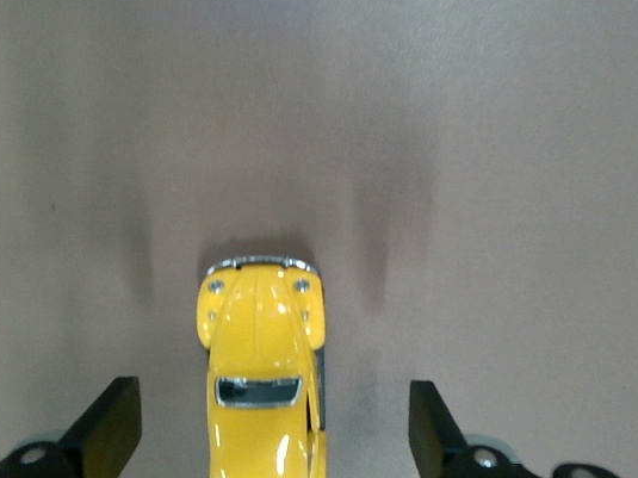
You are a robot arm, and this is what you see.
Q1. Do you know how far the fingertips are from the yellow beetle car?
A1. about 0.034 metres

